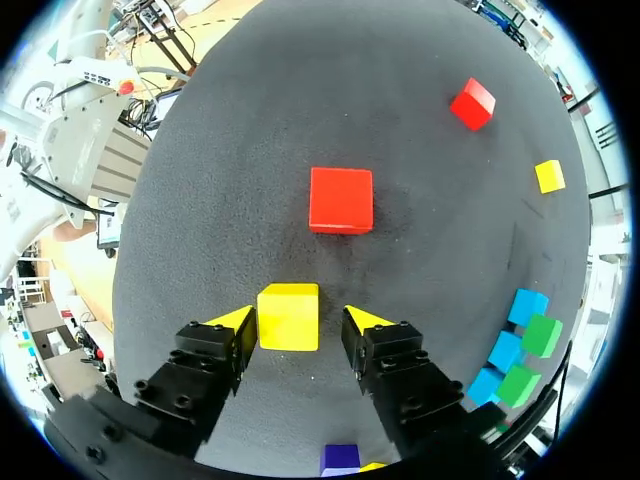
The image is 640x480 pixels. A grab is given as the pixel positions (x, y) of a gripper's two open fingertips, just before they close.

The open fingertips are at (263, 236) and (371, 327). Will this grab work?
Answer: No

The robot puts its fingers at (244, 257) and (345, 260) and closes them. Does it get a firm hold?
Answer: No

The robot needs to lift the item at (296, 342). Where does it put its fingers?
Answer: [[250, 308], [339, 310]]

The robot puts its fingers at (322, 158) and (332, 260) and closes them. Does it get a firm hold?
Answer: Yes

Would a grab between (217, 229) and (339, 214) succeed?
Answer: No

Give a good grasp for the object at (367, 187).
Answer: [[294, 206], [382, 208]]

